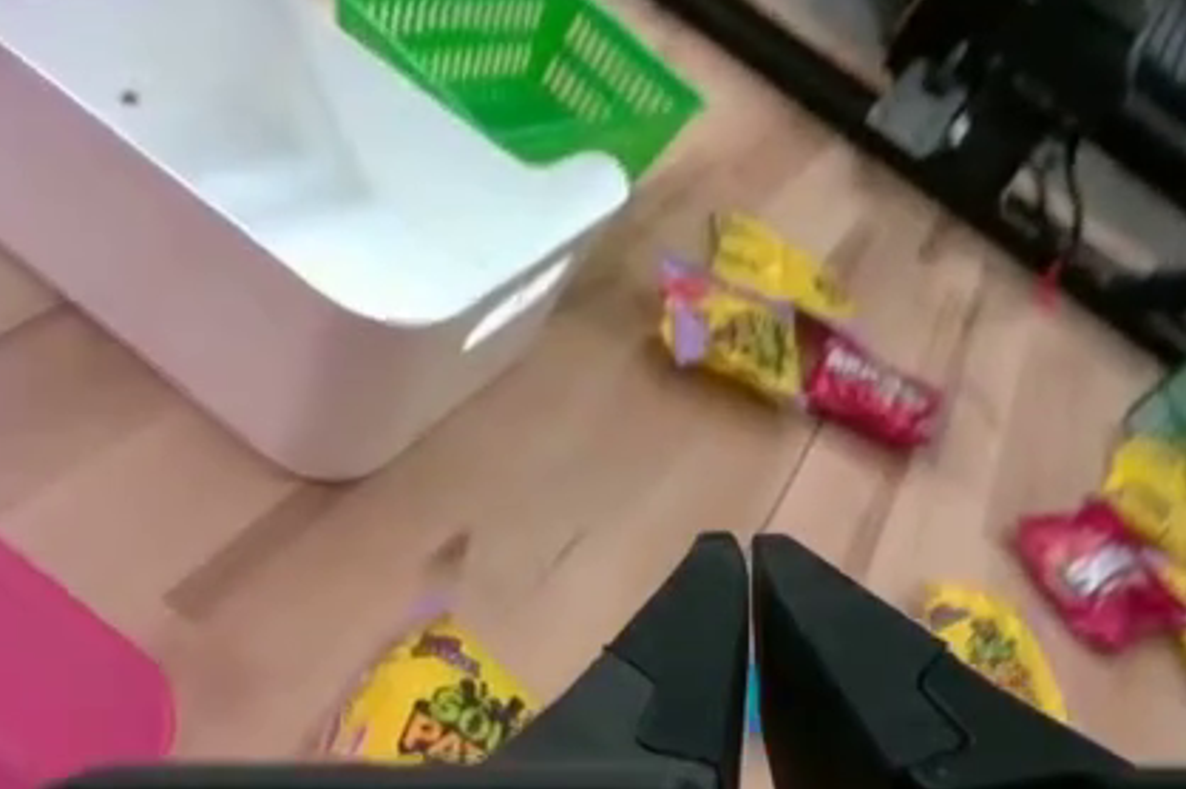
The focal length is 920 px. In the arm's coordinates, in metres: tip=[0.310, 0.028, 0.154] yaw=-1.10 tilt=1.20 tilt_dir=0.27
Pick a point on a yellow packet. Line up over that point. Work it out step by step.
Yellow packet: pixel (977, 625)
Spot straight below the gripper: below the picture
Gap right in the picture ≈ 0.198 m
Gap up in the picture ≈ 0.135 m
Picture right, in the arm's axes = (cos(yaw), sin(yaw)) = (cos(-1.10), sin(-1.10)) = (0.454, -0.891)
Picture up, in the arm's axes = (-sin(yaw), cos(yaw)) = (0.891, 0.454)
Move = gap right × picture right + gap up × picture up = 0.198 × (0.454, -0.891) + 0.135 × (0.891, 0.454) = (0.210, -0.115) m
Target = tip + move = (0.310, 0.028) + (0.210, -0.115) = (0.520, -0.087) m
Distance to move = √(0.210² + (-0.115)²) = 0.239 m
Lined up to begin with (within 0.02 m)? 0.239 ≥ 0.02, so no
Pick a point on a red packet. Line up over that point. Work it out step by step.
Red packet: pixel (863, 393)
Spot straight below the gripper: below the picture
Gap right in the picture ≈ 0.162 m
Gap up in the picture ≈ 0.247 m
Picture right, in the arm's axes = (cos(yaw), sin(yaw)) = (cos(-1.10), sin(-1.10)) = (0.454, -0.891)
Picture up, in the arm's axes = (-sin(yaw), cos(yaw)) = (0.891, 0.454)
Move = gap right × picture right + gap up × picture up = 0.162 × (0.454, -0.891) + 0.247 × (0.891, 0.454) = (0.294, -0.032) m
Target = tip + move = (0.310, 0.028) + (0.294, -0.032) = (0.604, -0.004) m
Distance to move = √(0.294² + (-0.032)²) = 0.296 m
Lined up to begin with (within 0.02 m)? 0.296 ≥ 0.02, so no
